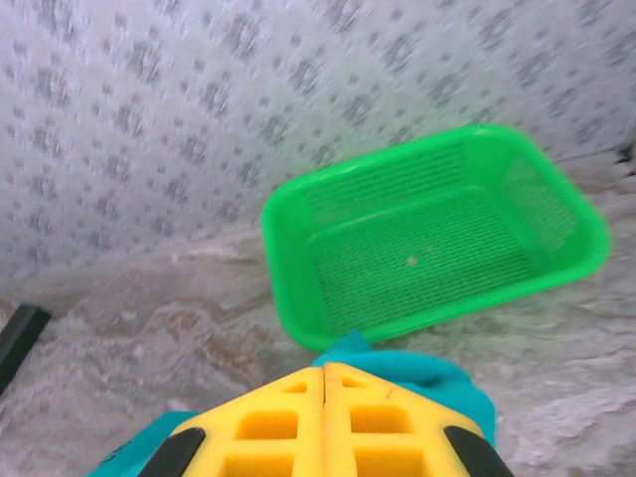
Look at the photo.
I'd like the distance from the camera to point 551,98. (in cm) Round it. 54 cm
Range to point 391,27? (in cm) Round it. 44 cm
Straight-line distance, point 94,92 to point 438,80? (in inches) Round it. 17 in
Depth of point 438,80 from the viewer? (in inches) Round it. 20 in
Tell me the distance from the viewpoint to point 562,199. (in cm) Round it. 46 cm
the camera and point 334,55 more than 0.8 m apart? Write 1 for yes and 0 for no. 0
